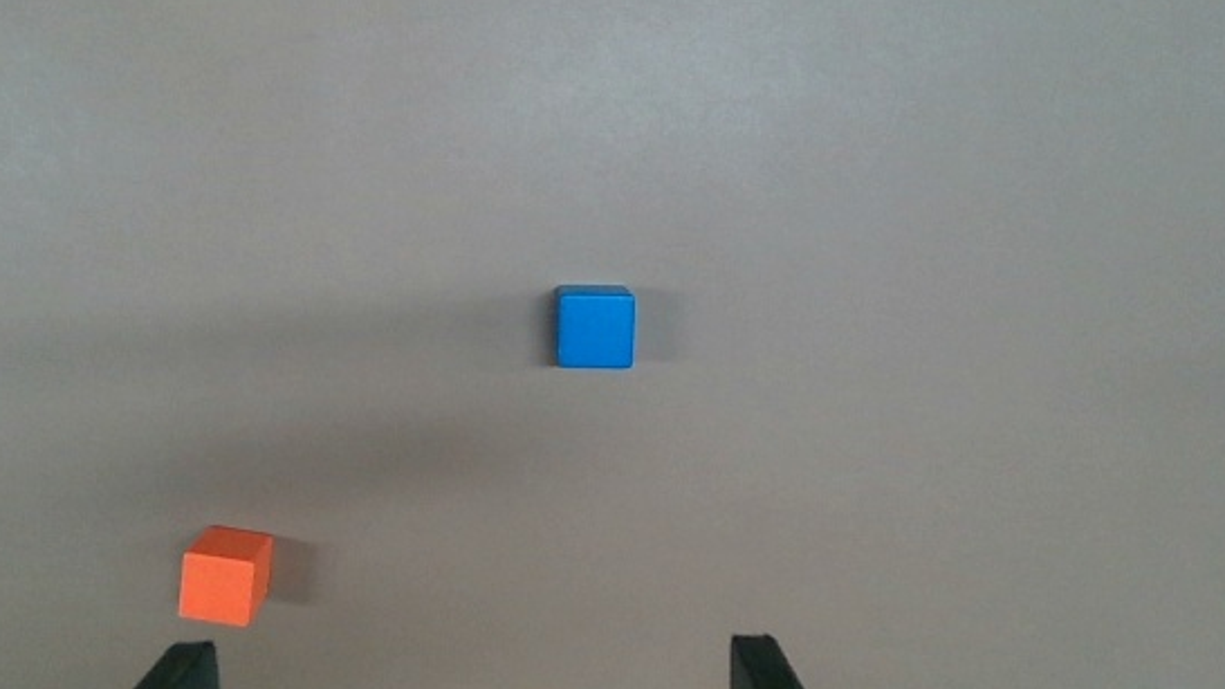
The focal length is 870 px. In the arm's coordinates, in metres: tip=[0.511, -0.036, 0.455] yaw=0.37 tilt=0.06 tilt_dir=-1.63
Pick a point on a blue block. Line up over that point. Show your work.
Blue block: at (595, 315)
Spot straight below the gripper: (527, 309)
Gap right in the picture ~ 0.045 m
Gap up in the picture ~ 0.003 m
Picture right, in the arm's axes = (cos(yaw), sin(yaw)) = (cos(0.37), sin(0.37)) = (0.932, 0.362)
Picture up, in the arm's axes = (-sin(yaw), cos(yaw)) = (-0.362, 0.932)
Move = gap right * picture right + gap up * picture up = 0.045 * (0.932, 0.362) + 0.003 * (-0.362, 0.932) = (0.041, 0.019) m
New position = tip + move = (0.511, -0.036) + (0.041, 0.019) = (0.552, -0.017) m
Distance to move = sqrt(0.041**2 + 0.019**2) = 0.045 m
Lined up before moving (within 0.02 m)? 0.045 >= 0.02, so no
